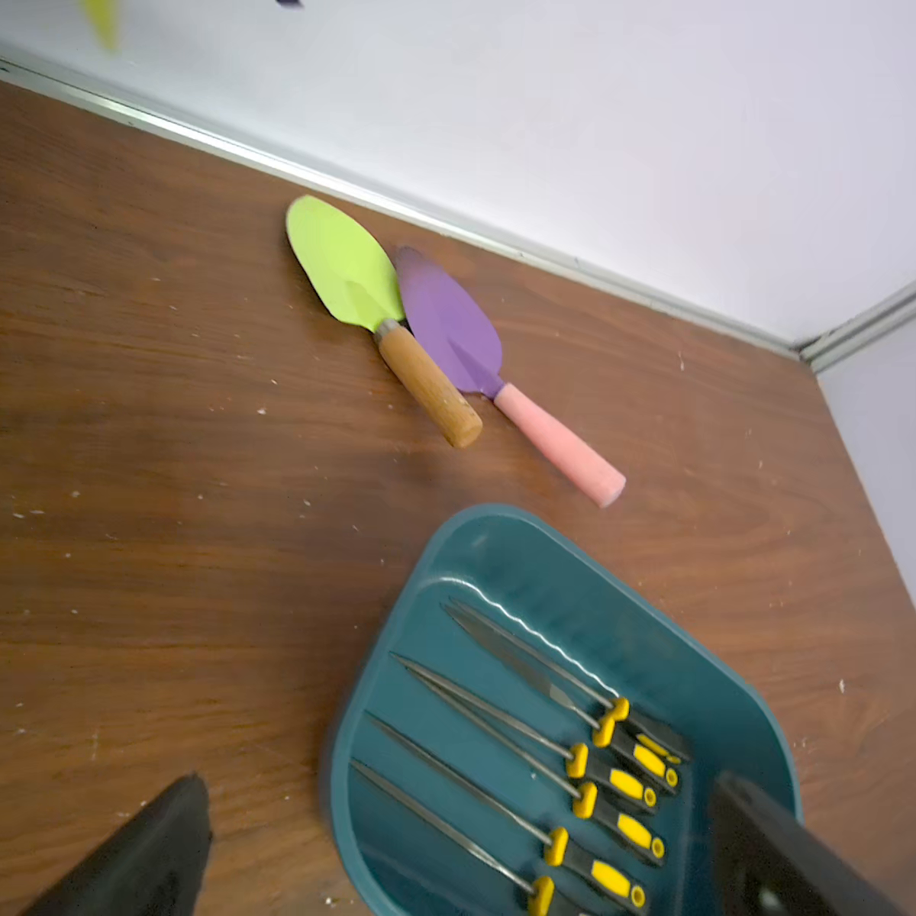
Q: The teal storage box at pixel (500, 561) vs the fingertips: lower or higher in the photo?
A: higher
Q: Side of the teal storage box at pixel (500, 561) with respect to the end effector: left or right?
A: right
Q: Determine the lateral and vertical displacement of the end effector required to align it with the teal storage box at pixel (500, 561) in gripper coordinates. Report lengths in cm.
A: right: 3, down: 6
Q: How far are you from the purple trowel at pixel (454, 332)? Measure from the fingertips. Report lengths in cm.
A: 31
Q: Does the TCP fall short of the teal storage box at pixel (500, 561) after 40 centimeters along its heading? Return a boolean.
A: false
